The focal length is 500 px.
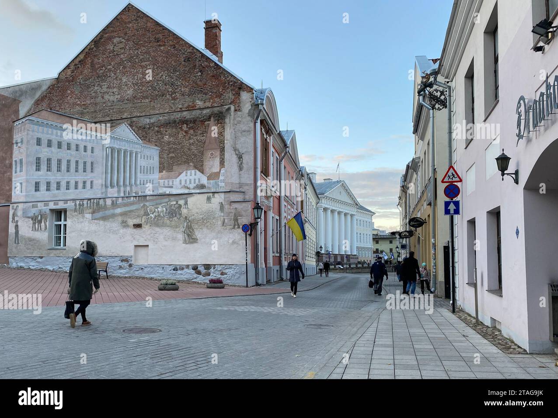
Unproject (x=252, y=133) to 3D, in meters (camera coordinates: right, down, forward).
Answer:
(-1.28, -3.61, 23.83)

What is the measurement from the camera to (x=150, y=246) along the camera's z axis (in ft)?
80.1

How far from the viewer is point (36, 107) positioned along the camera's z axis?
2700 centimetres

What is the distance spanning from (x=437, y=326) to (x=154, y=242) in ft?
54.6

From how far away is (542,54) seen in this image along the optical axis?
655cm

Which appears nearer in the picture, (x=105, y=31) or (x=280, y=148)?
(x=105, y=31)

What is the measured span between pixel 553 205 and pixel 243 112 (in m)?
18.1

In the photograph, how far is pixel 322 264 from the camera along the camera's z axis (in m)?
50.0

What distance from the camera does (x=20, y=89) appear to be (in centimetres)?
2749

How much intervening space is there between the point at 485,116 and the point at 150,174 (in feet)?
58.1

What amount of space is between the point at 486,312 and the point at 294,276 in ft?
30.5

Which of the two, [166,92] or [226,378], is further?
[166,92]

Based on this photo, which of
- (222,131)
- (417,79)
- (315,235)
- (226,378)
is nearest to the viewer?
(226,378)

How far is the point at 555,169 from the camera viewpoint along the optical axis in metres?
6.86

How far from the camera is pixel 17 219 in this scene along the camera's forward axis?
26924 mm

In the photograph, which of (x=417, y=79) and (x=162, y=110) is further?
(x=417, y=79)

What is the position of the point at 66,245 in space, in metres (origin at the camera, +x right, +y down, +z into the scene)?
(-10.99, 1.90, 25.98)

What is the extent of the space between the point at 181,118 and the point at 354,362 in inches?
777

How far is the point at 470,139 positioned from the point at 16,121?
24183mm

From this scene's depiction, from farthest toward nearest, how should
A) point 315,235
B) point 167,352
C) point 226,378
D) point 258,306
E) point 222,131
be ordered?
1. point 315,235
2. point 222,131
3. point 258,306
4. point 167,352
5. point 226,378

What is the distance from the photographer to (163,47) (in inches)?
991

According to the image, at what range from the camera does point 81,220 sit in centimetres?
2561
